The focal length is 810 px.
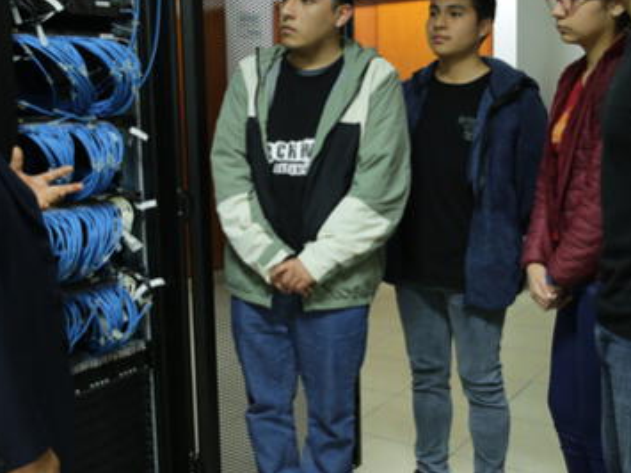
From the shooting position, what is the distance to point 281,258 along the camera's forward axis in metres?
2.08

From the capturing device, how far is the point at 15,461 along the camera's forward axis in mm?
1208

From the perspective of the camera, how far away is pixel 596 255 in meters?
1.87

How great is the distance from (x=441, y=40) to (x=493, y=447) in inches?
46.3

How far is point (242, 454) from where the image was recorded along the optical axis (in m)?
2.57

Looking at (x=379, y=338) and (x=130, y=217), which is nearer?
(x=130, y=217)

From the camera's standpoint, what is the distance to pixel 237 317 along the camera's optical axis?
226 cm

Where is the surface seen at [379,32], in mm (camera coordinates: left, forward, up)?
(-535, 6746, 1710)

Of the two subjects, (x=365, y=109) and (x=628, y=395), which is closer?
(x=628, y=395)

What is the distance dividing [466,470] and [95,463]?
4.32 ft

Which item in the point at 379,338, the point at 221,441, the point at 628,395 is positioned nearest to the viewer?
the point at 628,395

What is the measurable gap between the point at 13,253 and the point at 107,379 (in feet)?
2.83

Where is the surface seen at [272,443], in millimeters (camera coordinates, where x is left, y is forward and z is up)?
(120, 2264, -572)

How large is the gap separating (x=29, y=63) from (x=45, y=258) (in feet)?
2.34

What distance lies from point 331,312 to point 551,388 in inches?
22.9

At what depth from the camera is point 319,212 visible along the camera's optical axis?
2114mm

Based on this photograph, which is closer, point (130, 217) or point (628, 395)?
point (628, 395)

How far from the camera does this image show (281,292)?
217 cm

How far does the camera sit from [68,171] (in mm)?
1779

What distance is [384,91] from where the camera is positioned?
7.03 ft

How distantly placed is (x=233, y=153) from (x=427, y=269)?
64cm

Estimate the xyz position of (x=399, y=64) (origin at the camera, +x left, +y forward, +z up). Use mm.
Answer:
(-702, 6806, 1450)

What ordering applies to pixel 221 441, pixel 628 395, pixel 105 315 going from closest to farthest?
pixel 628 395 → pixel 105 315 → pixel 221 441
